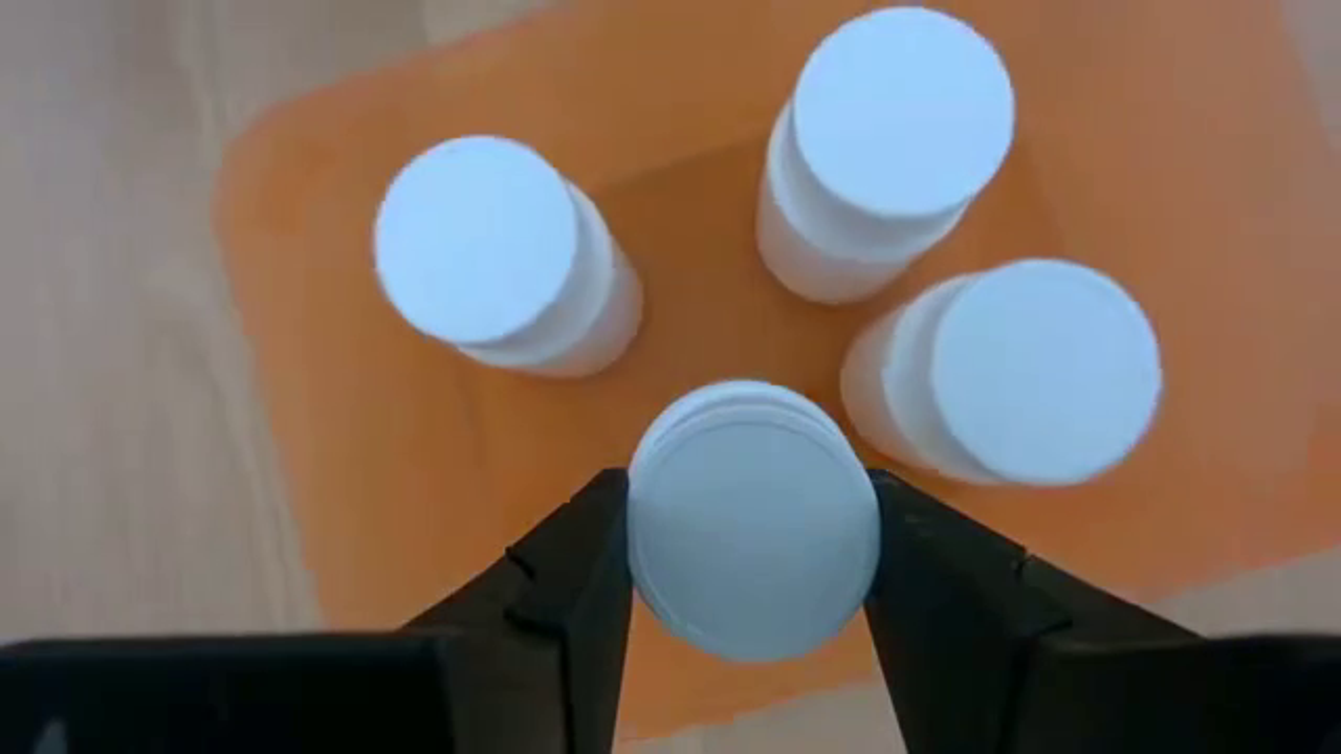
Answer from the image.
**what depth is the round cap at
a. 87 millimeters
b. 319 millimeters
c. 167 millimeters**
a

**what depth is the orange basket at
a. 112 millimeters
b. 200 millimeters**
b

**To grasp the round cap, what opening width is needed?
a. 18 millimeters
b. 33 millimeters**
b

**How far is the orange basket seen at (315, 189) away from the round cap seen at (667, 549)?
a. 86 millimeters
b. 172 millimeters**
b

